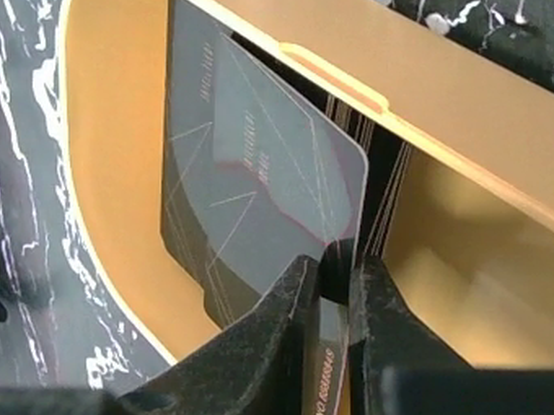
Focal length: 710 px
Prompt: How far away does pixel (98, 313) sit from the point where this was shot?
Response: I'd say 13.9 in.

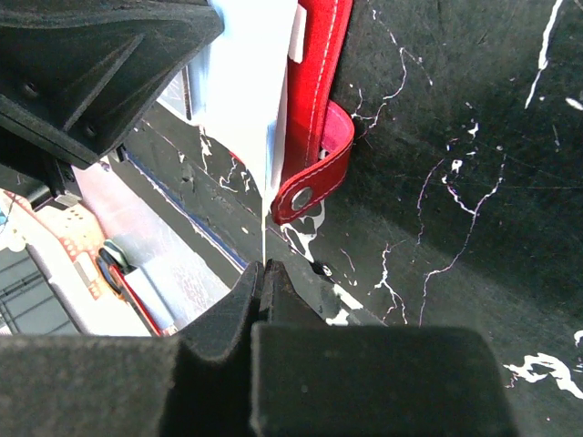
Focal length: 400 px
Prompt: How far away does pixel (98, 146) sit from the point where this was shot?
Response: I'd say 6.5 in.

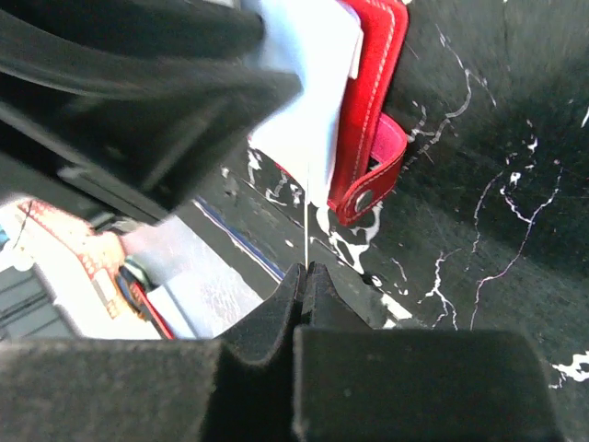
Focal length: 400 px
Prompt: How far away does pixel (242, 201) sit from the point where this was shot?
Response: I'd say 12.0 in.

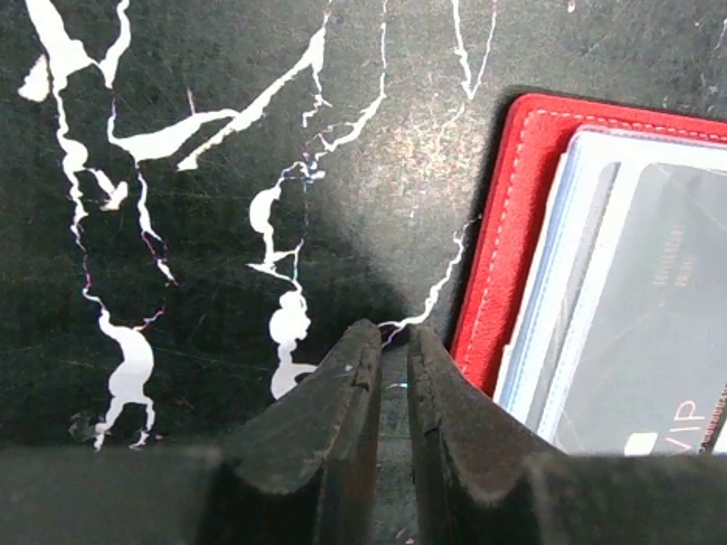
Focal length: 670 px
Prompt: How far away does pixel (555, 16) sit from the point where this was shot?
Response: I'd say 5.1 in.

